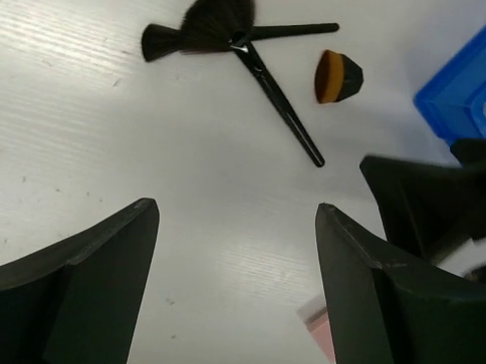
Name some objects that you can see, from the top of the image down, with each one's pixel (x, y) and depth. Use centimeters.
1. black makeup brush: [258, 32], 33.6 cm
2. short black makeup brush: [159, 41], 31.7 cm
3. black makeup brush: [158, 41], 31.6 cm

